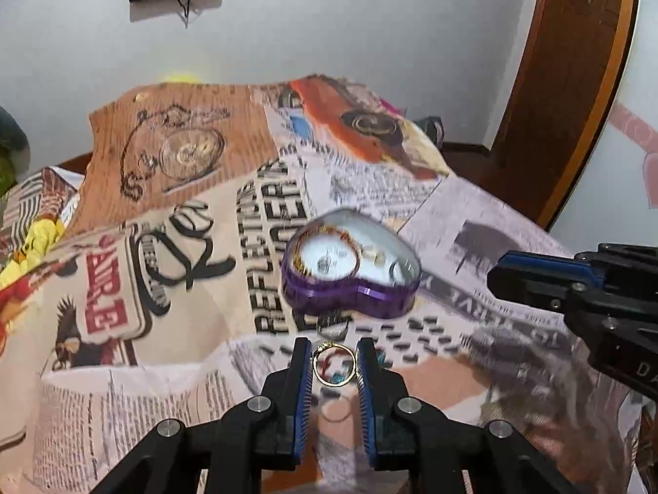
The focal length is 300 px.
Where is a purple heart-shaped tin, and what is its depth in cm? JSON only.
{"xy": [386, 298], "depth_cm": 20.3}
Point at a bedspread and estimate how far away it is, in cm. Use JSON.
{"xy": [165, 397], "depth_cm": 16.1}
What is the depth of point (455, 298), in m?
0.234
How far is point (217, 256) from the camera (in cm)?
23.8
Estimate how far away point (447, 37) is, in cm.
124.8
